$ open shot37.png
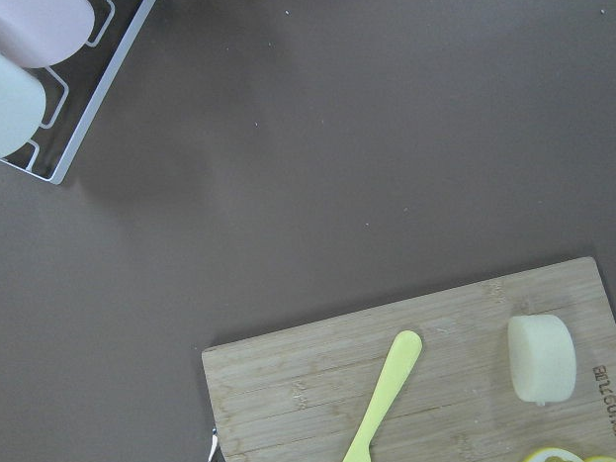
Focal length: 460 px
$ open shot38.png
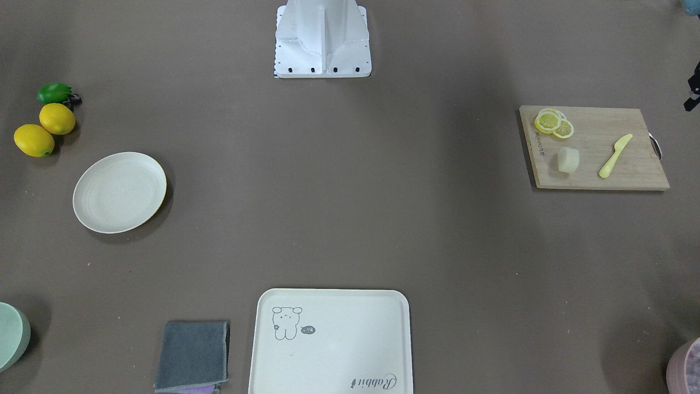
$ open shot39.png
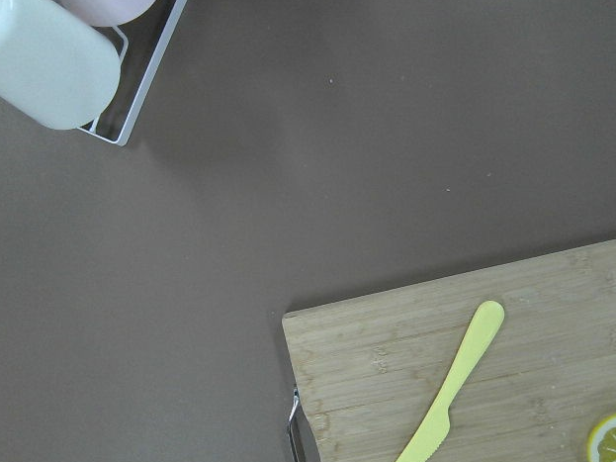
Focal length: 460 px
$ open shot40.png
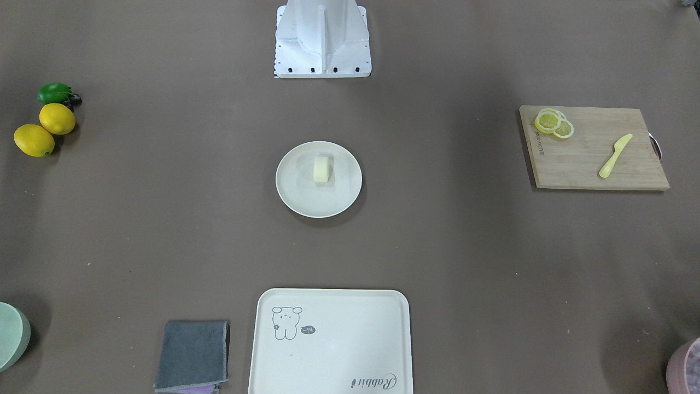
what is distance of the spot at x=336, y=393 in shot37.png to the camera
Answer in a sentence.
The range from the camera to the spot at x=336, y=393 in shot37.png is 0.366 meters.
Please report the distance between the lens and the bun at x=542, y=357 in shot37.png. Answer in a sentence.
Looking through the camera, the bun at x=542, y=357 in shot37.png is about 0.324 meters away.
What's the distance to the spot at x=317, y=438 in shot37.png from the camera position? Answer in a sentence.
The camera depth at the spot at x=317, y=438 in shot37.png is 0.362 meters.
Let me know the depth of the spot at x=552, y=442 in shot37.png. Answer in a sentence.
The camera is separated from the spot at x=552, y=442 in shot37.png by 0.354 meters.
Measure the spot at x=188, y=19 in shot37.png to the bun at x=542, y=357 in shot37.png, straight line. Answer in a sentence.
Between the spot at x=188, y=19 in shot37.png and the bun at x=542, y=357 in shot37.png, the distance is 0.420 meters.
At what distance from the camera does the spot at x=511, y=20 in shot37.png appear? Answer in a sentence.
Along the camera's viewing axis, the spot at x=511, y=20 in shot37.png is 0.420 meters out.
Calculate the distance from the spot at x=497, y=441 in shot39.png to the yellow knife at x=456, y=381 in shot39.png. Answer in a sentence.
The distance separating the spot at x=497, y=441 in shot39.png and the yellow knife at x=456, y=381 in shot39.png is roughly 0.062 meters.
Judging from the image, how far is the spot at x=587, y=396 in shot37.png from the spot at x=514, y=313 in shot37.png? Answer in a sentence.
The distance of the spot at x=587, y=396 in shot37.png from the spot at x=514, y=313 in shot37.png is about 0.083 meters.
